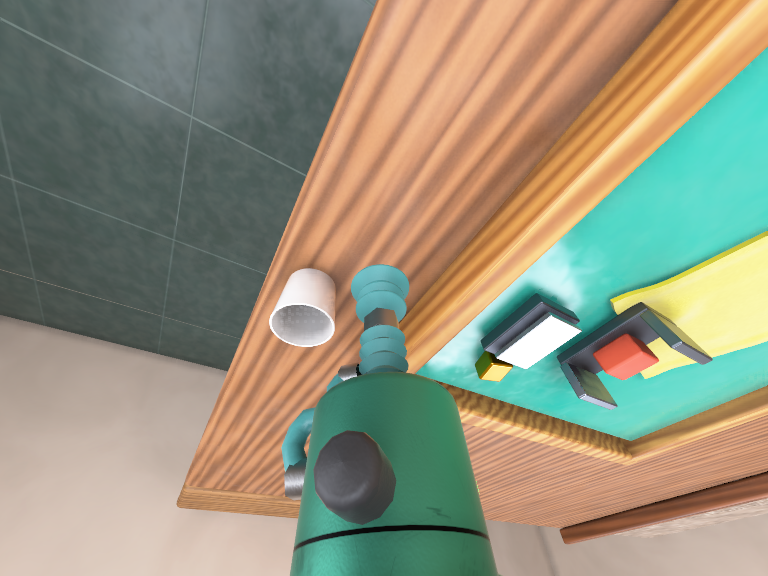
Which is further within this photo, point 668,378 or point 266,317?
point 668,378

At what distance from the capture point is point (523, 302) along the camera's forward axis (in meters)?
0.285

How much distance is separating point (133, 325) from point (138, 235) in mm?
531

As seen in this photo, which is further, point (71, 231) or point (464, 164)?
point (71, 231)

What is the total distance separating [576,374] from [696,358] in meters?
0.094

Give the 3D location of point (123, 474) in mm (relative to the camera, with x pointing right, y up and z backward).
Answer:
(-998, -715, -1118)

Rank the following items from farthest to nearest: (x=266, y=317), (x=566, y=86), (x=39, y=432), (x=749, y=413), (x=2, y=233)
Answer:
(x=39, y=432)
(x=2, y=233)
(x=749, y=413)
(x=266, y=317)
(x=566, y=86)

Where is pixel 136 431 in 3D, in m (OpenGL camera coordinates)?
(-1.037, -0.601, -1.223)

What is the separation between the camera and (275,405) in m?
0.446

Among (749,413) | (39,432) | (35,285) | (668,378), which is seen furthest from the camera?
(35,285)

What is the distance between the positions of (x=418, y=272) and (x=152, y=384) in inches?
63.78

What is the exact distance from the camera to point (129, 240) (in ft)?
3.458

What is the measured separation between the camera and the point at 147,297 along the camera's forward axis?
48.36 inches

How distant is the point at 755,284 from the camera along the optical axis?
27.6 centimetres

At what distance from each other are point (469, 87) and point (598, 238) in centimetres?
15.9

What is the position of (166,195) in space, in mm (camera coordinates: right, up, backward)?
(-711, 302, -954)

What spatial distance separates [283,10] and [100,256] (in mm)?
1064

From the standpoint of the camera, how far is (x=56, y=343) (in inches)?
50.78

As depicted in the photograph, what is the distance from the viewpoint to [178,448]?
4.116 feet

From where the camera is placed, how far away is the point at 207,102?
0.795m

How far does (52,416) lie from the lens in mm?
1129

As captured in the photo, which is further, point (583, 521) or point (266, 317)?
point (583, 521)

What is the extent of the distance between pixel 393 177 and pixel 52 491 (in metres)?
1.594
